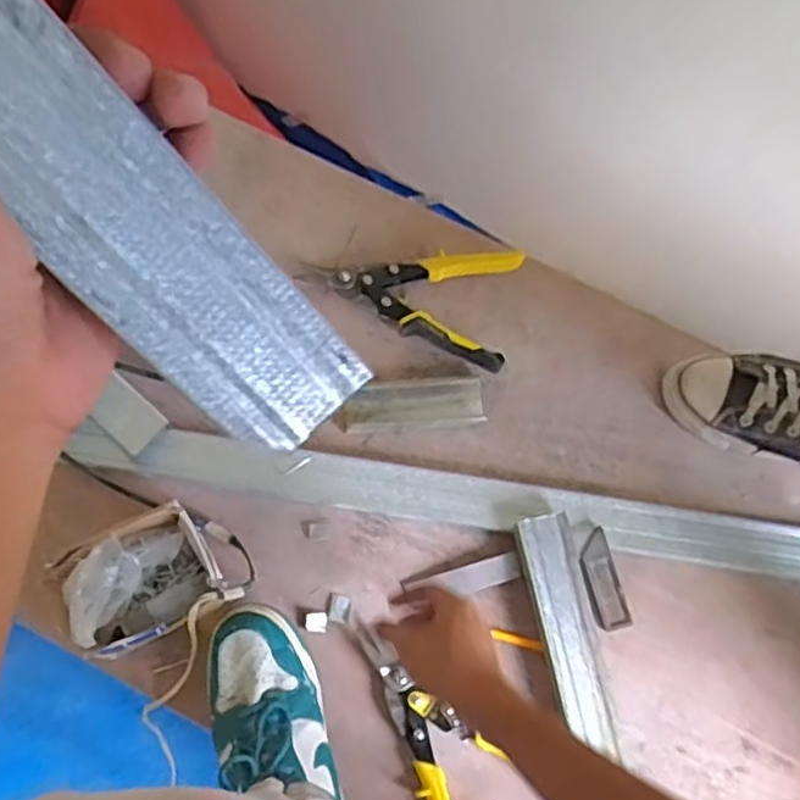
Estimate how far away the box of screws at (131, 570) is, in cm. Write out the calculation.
Edge pixels: (68, 631), (215, 559)
Actual size: about 15.4 cm
Size in pixels = sqrt((215 - 68)^2 + (631 - 559)^2) = 164 px
Focal length: about 770 px
Depth = focal length * actual size / size in pixels = 770 * 15.4 / 164 = 72.3 cm
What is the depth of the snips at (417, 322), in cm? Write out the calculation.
Edge pixels: (299, 277), (524, 257)
Actual size: about 24.5 cm
Size in pixels = sqrt((524 - 299)^2 + (277 - 257)^2) = 226 px
Depth = focal length * actual size / size in pixels = 770 * 24.5 / 226 = 83.5 cm
